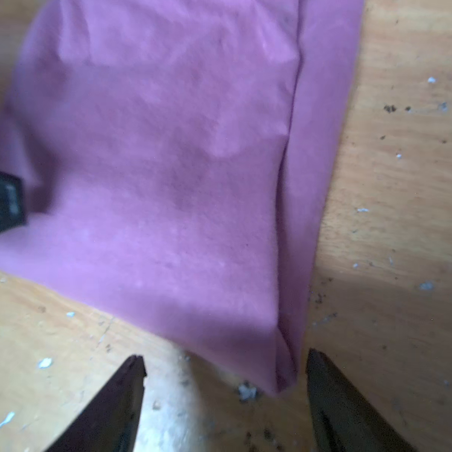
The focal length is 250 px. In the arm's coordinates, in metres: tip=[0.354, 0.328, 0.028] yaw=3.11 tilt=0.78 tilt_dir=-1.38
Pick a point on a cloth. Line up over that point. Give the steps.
Cloth: pixel (168, 127)
Going straight down, the gripper lands at: (223, 363)
Gap right in the picture ≈ -0.024 m
Gap up in the picture ≈ 0.097 m
Picture right, in the arm's axes = (cos(yaw), sin(yaw)) = (cos(3.11), sin(3.11)) = (-1.000, 0.032)
Picture up, in the arm's axes = (-sin(yaw), cos(yaw)) = (-0.032, -1.000)
Move = gap right × picture right + gap up × picture up = -0.024 × (-1.000, 0.032) + 0.097 × (-0.032, -1.000) = (0.021, -0.098) m
Goal = tip + move = (0.354, 0.328) + (0.021, -0.098) = (0.375, 0.230) m
Distance to move = √(0.021² + (-0.098)²) = 0.100 m
Lined up already (within 0.02 m)? 0.100 ≥ 0.02, so no
